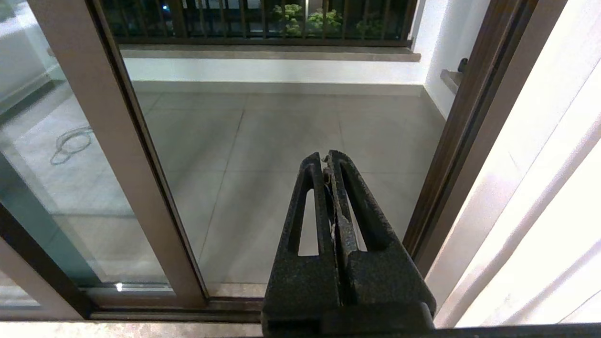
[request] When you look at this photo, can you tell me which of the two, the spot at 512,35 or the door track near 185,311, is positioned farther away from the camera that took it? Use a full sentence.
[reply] From the camera's viewpoint, the farther of the spot at 512,35 and the door track near 185,311 is the door track near 185,311.
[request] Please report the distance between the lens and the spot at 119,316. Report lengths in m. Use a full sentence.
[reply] The spot at 119,316 appears at a camera distance of 0.996m.
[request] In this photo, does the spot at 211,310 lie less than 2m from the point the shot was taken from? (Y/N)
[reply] Y
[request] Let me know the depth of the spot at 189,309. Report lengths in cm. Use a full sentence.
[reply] The spot at 189,309 sits 102.0cm from the camera.
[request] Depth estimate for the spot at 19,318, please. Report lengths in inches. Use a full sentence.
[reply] From the lens, the spot at 19,318 is about 38.3in away.
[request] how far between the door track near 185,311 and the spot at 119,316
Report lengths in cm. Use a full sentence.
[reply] Measured in 3D, the distance from the door track near 185,311 to the spot at 119,316 is 21.5cm.
